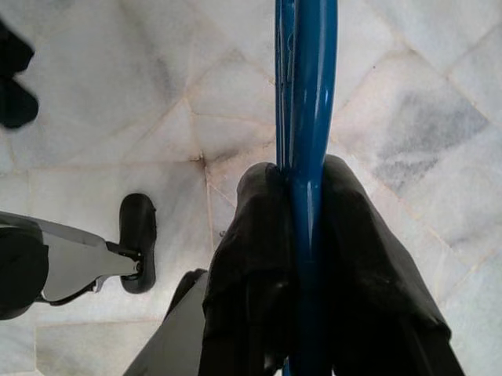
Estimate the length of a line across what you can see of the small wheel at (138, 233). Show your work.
Real span: about 18.8 cm
Edges: (138, 193), (138, 293)
Span in the image = 293 - 193 = 100 px
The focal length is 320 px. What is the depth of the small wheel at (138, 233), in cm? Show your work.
Distance = focal length * real span / span in the image = 320 * 18.8 / 100 = 60.2 cm
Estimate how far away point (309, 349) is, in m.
0.063
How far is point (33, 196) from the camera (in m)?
0.633
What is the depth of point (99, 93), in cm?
63.6
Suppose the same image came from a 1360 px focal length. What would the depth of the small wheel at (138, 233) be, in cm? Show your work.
Distance = focal length * real span / span in the image = 1360 * 18.8 / 100 = 255.7 cm
